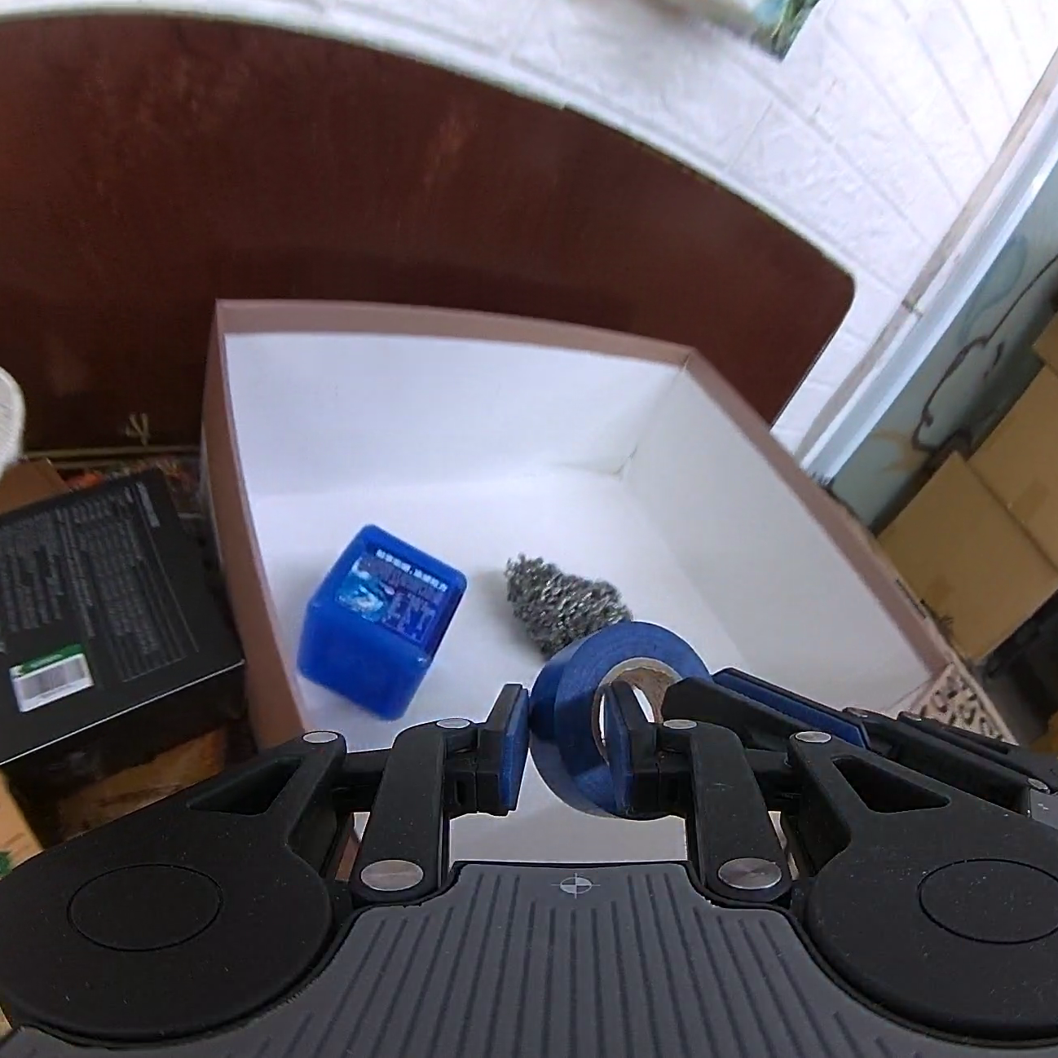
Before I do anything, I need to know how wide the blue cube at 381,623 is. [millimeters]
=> 53
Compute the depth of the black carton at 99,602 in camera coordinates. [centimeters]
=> 16.3
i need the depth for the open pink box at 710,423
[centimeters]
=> 39.2
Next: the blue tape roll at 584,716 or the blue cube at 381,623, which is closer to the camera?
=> blue tape roll
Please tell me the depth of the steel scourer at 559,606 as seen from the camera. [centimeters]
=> 31.2
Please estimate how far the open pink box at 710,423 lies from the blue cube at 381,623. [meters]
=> 0.259
